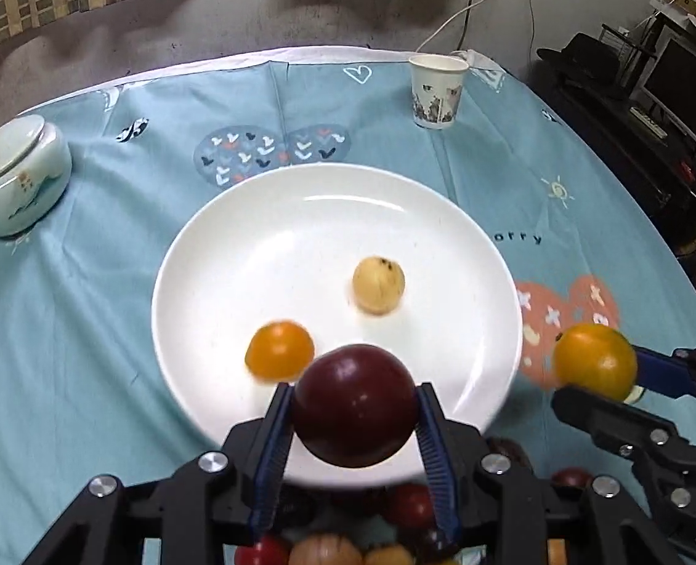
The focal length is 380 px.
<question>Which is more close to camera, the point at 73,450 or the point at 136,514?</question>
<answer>The point at 136,514</answer>
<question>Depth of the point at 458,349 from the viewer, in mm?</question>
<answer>260 mm</answer>
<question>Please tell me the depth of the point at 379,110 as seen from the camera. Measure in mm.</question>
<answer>434 mm</answer>
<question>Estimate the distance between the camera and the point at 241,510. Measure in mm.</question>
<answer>63 mm</answer>
